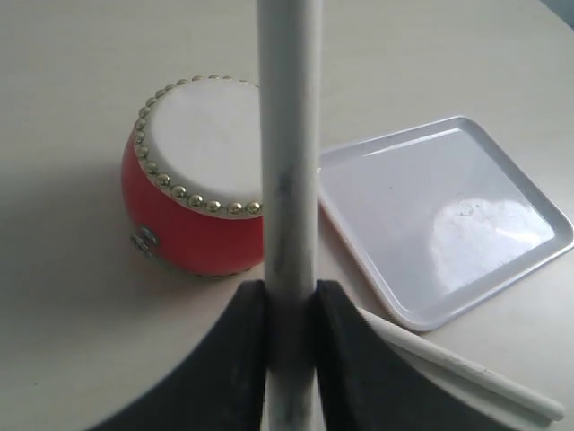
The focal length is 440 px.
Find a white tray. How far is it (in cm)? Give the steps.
Pixel: (538, 225)
Endpoints: (397, 133), (494, 294)
Size in pixels = sqrt((494 - 397)**2 + (294 - 133)**2) = 188 px
Real size ~ 19.3 cm
Depth = focal length * real size / size in pixels = 440 * 19.3 / 188 = 45.2 cm
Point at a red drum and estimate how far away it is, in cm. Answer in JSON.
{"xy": [199, 192], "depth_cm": 26.6}
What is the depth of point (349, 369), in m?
0.075
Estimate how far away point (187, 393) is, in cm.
6.8
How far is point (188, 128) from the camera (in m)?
0.289
